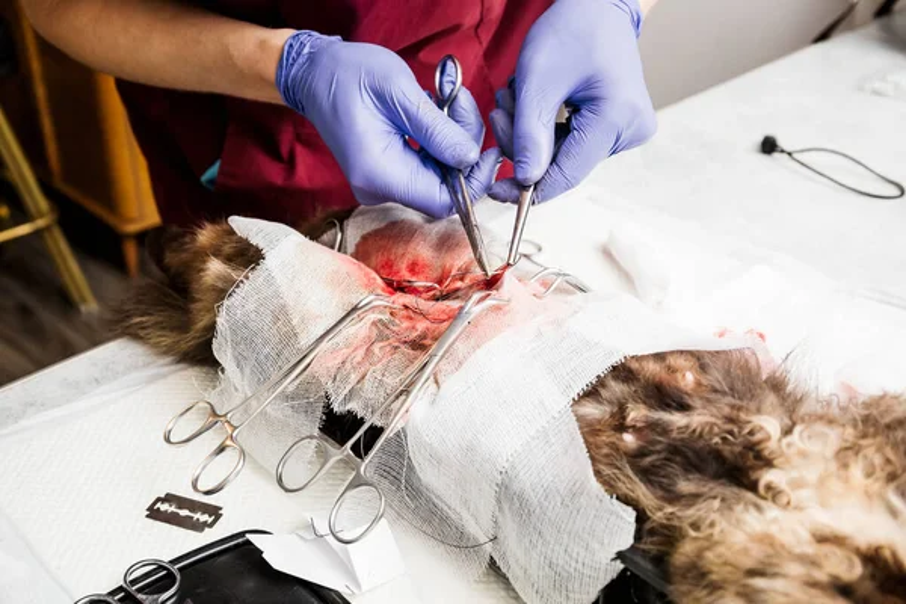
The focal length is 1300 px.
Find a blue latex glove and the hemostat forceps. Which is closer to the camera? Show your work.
Blue latex glove: at (384, 123), depth ≈ 89.1 cm
Hemostat forceps: at (388, 431), depth ≈ 73.3 cm
Compare the depths: 73.3 < 89.1
Closer: hemostat forceps
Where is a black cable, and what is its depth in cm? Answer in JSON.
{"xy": [776, 148], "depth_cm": 119.2}
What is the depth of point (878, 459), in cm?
68.3
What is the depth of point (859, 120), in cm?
127.4
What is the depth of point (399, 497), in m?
0.77
